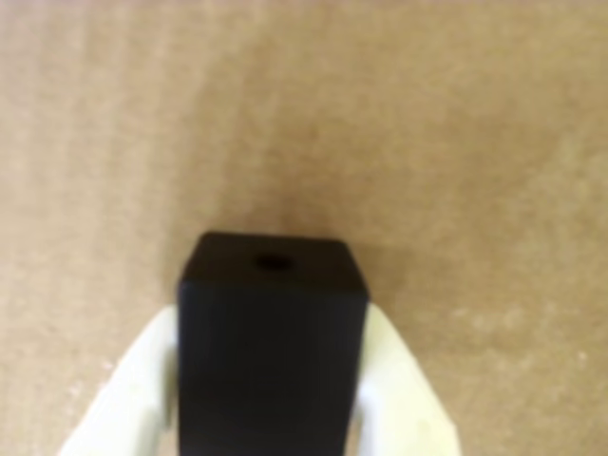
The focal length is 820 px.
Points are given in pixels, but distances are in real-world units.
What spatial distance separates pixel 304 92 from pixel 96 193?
0.026 m

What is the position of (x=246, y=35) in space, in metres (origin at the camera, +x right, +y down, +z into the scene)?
(-0.006, -0.019, 0.084)

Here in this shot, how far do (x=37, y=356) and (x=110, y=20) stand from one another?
0.140ft

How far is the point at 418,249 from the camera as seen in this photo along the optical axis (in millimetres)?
95

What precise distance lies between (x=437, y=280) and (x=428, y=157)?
1.6 cm

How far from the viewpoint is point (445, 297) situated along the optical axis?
9.8 cm

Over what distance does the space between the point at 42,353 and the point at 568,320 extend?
0.065 m

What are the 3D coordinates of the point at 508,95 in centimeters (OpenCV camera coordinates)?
(2.2, -1.3, 8.8)

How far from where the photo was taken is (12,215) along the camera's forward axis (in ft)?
0.296

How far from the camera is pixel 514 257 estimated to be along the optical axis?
9.6cm

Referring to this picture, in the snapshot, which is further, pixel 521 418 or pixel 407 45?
pixel 521 418

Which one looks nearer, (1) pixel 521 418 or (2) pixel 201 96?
(2) pixel 201 96

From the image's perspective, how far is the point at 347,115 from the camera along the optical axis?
0.288ft

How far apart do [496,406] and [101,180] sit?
0.191 ft

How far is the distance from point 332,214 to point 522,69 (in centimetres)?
2.6

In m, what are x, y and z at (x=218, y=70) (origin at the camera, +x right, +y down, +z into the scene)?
(-0.009, -0.016, 0.085)

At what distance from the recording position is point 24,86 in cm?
8.5

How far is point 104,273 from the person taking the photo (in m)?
0.094

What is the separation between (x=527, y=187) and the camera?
9.3 centimetres

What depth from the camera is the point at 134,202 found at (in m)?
0.090

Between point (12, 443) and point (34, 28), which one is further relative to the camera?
point (12, 443)
